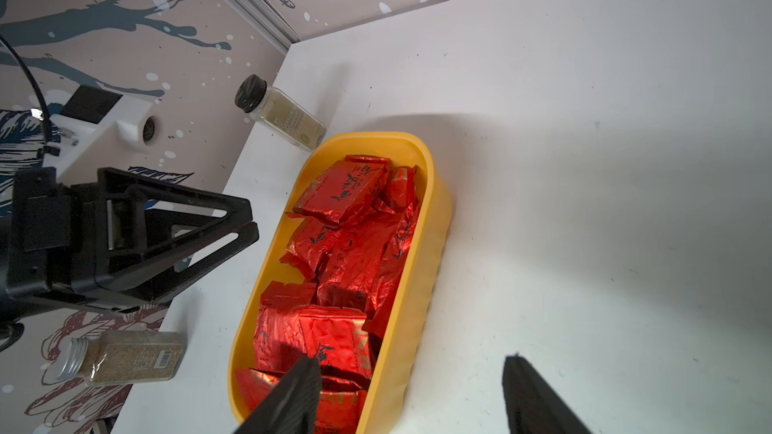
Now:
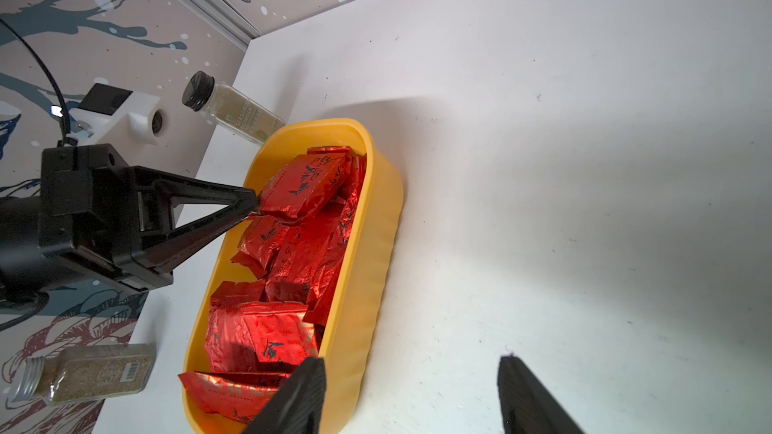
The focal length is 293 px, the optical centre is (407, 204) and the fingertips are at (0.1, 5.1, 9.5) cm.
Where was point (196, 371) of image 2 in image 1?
[250, 369]
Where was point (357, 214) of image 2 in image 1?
[417, 228]
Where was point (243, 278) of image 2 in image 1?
[293, 279]
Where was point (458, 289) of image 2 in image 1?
[508, 308]
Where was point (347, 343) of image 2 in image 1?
[399, 355]
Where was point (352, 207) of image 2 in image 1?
[409, 220]
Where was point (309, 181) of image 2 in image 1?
[351, 189]
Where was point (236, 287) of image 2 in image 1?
[285, 287]
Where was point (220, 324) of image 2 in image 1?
[270, 324]
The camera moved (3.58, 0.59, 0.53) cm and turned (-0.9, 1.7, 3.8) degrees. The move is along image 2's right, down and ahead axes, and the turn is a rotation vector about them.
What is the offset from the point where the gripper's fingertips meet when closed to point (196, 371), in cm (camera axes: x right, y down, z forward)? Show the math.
In image 1: (250, 369)
Lens distortion: small
Corrected for the turn = (250, 369) rotated by (0.9, -1.7, -3.8) degrees = (251, 376)
Shift in x = 251 - 196 = 55 px
Pixels from centre = 251 - 407 = -156 px
Depth = (focal length * move right - pixels from centre * move ahead) / shift = (293 * 3.58 - (-156) * 0.53) / 55 = (1048.94 - (-82.68)) / 55 = 1131.62 / 55 = 20.6 cm
Right of the camera ~ -15.0 cm
Down from the camera ~ 11.1 cm
Offset = (right, down, depth) - fingertips = (-15.0, 11.1, 20.6) - (0.1, 5.1, 9.5) = (-15.1, 6.0, 11.1) cm
If I closed now, would that point be between the fingertips? no
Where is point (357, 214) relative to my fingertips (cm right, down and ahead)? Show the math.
In image 1: (417, 228)
Lens distortion: small
Corrected for the turn = (417, 228) rotated by (0.9, -1.7, -3.8) degrees = (410, 223)
Shift in x = 410 - 357 = 53 px
Pixels from centre = 410 - 407 = 3 px
Depth = (focal length * move right - pixels from centre * move ahead) / shift = (293 * 3.58 - 3 * 0.53) / 53 = (1048.94 - 1.59) / 53 = 1047.35 / 53 = 19.8 cm
Right of the camera = (x - centre x) * depth / focal length = (357 - 407) * 19.8 / 293 = -3.4 cm
Down from the camera = (y - centre y) * depth / focal length = (214 - 204) * 19.8 / 293 = 0.7 cm
Offset = (right, down, depth) - fingertips = (-3.4, 0.7, 19.8) - (0.1, 5.1, 9.5) = (-3.5, -4.4, 10.3) cm
If I closed now, would that point be between the fingertips? no
